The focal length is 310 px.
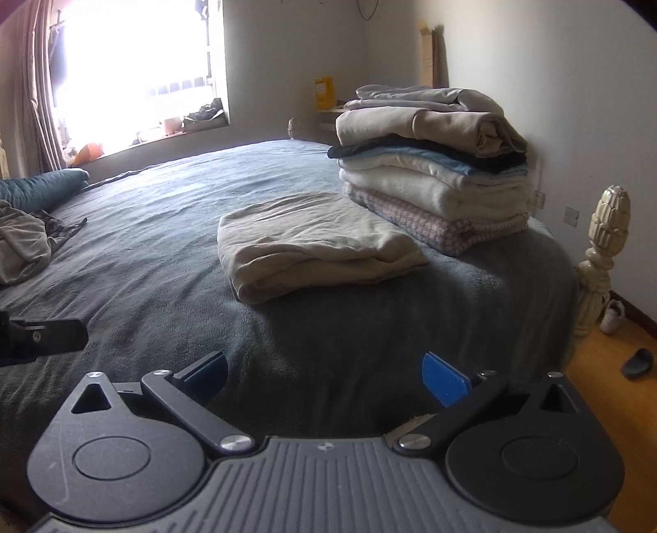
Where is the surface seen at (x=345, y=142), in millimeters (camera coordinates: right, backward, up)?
(30, -457, 227)

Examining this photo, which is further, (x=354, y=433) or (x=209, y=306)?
(x=209, y=306)

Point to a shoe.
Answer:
(613, 317)

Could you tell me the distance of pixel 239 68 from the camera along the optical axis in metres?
1.764

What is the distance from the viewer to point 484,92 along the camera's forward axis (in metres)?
1.305

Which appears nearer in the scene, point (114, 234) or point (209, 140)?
point (114, 234)

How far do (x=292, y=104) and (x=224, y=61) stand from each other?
0.636 metres

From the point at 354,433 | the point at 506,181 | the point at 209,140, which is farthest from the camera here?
the point at 209,140

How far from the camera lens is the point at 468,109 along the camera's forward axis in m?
0.304

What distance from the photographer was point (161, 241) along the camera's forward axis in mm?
485

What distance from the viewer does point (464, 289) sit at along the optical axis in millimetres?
326

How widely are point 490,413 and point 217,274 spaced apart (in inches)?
14.07

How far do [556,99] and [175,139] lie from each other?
2390 mm

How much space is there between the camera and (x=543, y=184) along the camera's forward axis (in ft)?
3.997

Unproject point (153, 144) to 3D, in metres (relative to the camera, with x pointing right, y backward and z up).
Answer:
(-1.257, -1.804, 1.008)

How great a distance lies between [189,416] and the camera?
6.4cm

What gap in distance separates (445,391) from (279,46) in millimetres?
2490

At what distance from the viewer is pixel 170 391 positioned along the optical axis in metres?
0.075
